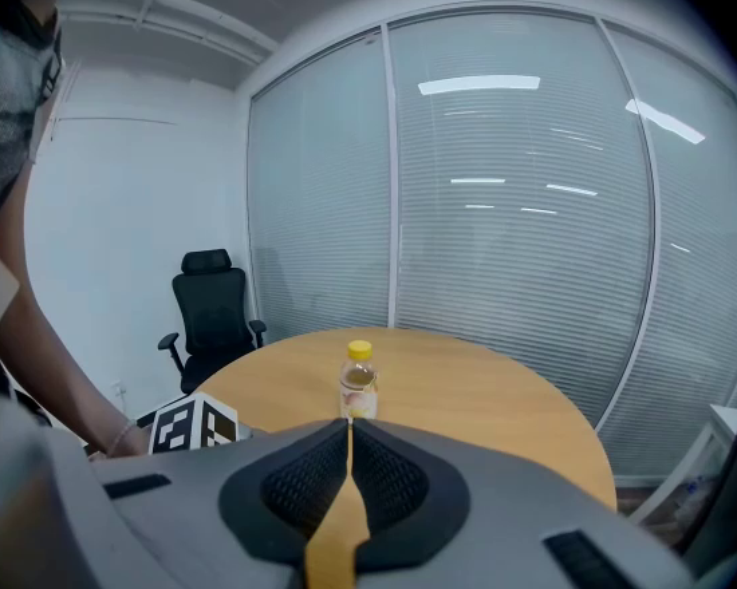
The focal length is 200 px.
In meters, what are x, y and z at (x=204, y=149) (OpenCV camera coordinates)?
(-1.187, -1.140, 1.085)

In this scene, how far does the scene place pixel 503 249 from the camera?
70.7 centimetres

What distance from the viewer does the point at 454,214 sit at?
0.77 metres

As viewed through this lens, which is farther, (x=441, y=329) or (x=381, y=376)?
(x=441, y=329)

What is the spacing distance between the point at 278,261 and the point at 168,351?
1005 mm

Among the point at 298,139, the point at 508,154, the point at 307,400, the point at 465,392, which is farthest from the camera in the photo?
the point at 298,139

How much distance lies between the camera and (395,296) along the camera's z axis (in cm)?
91.8

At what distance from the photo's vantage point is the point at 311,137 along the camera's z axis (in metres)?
0.96

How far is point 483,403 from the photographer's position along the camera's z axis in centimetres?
41.4

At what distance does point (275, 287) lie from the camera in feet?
4.17

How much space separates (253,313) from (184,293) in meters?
0.52

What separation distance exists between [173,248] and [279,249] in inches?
30.49

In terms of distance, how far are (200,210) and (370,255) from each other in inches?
51.14

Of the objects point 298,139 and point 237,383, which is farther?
point 298,139

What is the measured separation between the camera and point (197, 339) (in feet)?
3.52

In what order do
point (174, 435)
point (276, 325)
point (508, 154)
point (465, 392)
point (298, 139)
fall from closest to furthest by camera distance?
point (174, 435) → point (465, 392) → point (508, 154) → point (298, 139) → point (276, 325)

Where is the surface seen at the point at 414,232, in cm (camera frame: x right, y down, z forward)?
(19.6, -26.4, 84.5)

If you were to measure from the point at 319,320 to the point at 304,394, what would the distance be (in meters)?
0.74

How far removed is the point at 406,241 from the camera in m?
0.87

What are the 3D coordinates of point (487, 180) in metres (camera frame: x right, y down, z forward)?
(0.455, -0.442, 0.685)

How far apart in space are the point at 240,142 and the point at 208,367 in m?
1.64

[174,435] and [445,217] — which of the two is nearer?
[174,435]

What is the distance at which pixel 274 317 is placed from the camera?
1335 millimetres
